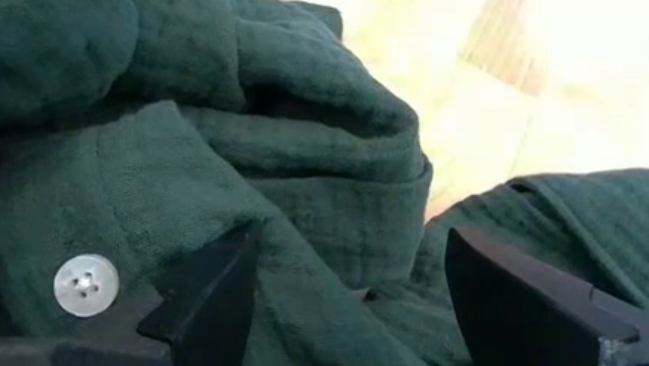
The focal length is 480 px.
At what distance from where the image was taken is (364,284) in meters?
0.142

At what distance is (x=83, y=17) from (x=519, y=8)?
278 millimetres

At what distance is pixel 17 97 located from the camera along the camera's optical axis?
9.1 centimetres

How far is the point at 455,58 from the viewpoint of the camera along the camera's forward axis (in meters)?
0.261

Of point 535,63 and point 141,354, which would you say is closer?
point 141,354

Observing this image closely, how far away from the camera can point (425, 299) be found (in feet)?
0.528

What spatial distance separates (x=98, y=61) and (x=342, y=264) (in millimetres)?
81

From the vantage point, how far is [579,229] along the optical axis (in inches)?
6.81

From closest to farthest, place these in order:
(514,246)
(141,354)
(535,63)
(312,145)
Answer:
1. (141,354)
2. (312,145)
3. (514,246)
4. (535,63)

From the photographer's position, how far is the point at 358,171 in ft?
0.437

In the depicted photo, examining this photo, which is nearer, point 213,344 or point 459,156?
point 213,344

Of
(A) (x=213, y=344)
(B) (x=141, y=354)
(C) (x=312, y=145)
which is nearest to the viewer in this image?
(B) (x=141, y=354)

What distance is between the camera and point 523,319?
0.077 meters

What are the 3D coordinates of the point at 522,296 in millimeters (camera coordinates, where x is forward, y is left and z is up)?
(77, -31, -18)

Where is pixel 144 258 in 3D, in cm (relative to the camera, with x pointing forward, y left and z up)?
(8.7, 3.3, -1.4)

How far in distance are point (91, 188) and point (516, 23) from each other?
27.3 cm

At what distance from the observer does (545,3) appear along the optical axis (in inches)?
12.18

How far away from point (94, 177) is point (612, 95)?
0.276 meters

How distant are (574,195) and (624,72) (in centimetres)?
15.3

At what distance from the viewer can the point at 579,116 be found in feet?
0.843

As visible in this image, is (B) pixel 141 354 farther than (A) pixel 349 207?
No

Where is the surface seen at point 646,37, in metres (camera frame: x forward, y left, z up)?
(0.316, -0.206, 0.093)

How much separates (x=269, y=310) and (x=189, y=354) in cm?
3.2
